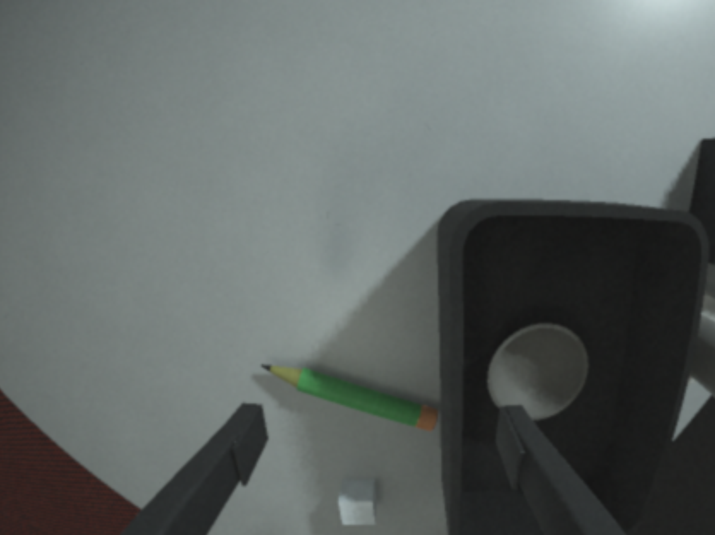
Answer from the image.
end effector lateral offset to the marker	2 cm left
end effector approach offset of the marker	11 cm
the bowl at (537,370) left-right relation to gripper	Right
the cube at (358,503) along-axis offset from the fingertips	10 cm
